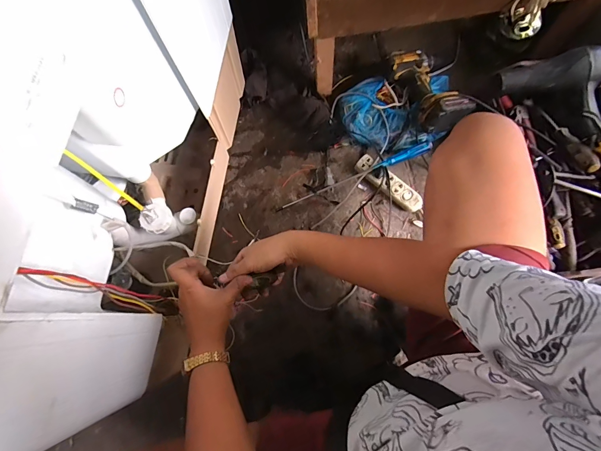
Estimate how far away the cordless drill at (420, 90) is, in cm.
79.1
